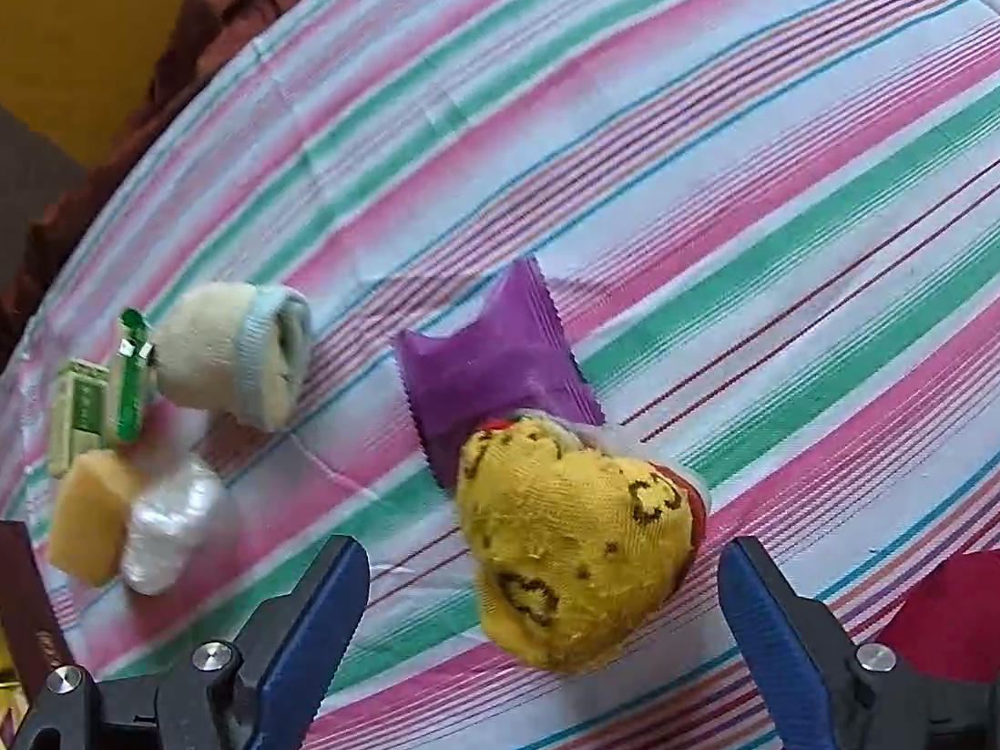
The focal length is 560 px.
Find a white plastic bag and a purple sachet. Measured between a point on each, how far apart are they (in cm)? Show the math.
White plastic bag: pixel (167, 518), depth ≈ 19.3 cm
Purple sachet: pixel (490, 362), depth ≈ 16.1 cm
Difference in the image plane ≈ 15.6 cm
Depth difference = 19.3 − 16.1 = 3.2 cm
Straight-line distance = √(difference in the image plane² + depth difference²) = √(15.6² + 3.2²) = 15.9 cm
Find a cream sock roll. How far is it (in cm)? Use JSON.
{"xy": [235, 354], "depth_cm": 19.0}
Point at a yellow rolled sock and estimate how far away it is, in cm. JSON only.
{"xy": [573, 544], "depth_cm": 11.0}
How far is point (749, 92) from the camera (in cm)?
18.4
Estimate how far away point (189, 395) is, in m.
0.203
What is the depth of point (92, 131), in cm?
62.0
